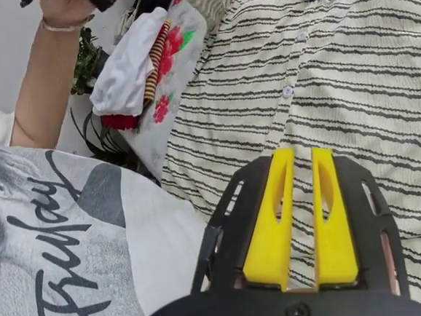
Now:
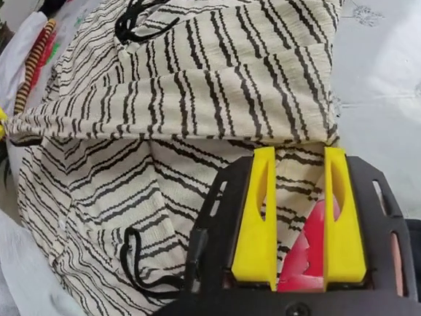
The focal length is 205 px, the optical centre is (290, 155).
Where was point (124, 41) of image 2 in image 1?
[312, 0]
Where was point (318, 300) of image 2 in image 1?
on the gripper
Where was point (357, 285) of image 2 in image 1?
on the gripper
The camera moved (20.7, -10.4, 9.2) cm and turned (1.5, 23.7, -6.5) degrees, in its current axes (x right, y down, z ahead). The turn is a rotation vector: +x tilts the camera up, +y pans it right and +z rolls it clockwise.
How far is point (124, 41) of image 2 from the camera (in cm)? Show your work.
In image 1: (312, 0)
Lens distortion: too large to triangulate
Depth by eye ≈ 23.9 cm
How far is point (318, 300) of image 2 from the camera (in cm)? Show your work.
In image 1: it moves with the camera, so can't triangulate
Depth by eye ≈ 4.7 cm
